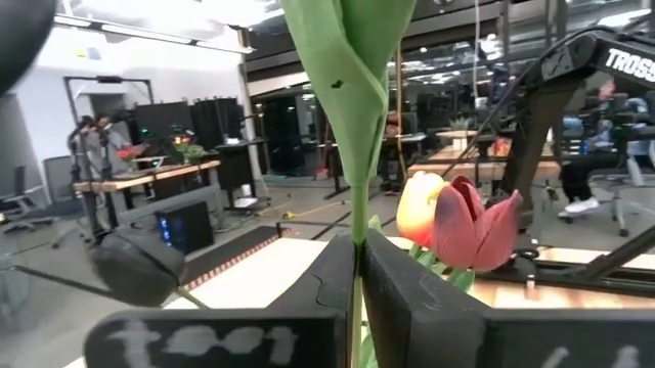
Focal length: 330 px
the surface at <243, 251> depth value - 308.8 cm
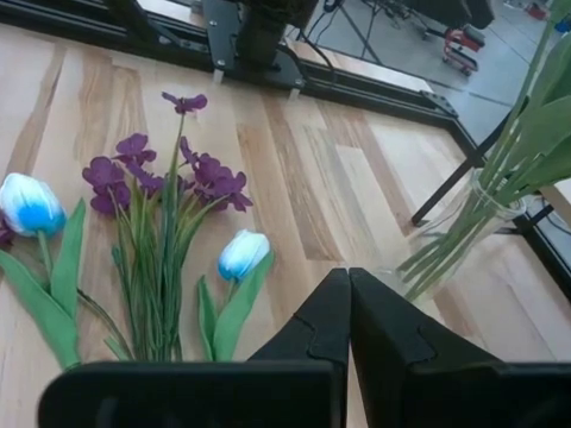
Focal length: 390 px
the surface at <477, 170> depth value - 27.4 cm
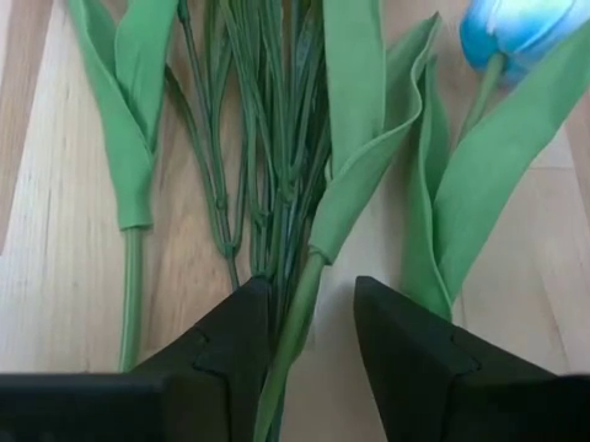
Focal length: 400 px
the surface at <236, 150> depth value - 12.3 cm
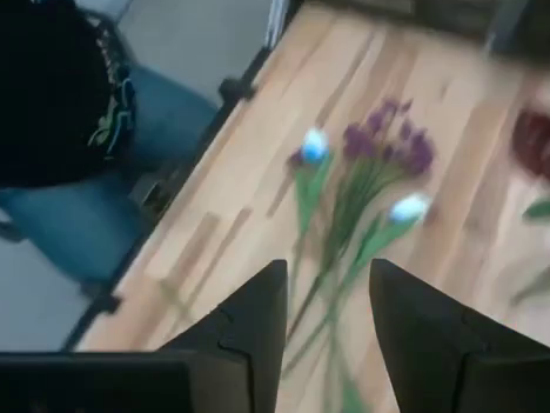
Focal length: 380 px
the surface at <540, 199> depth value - 43.4 cm
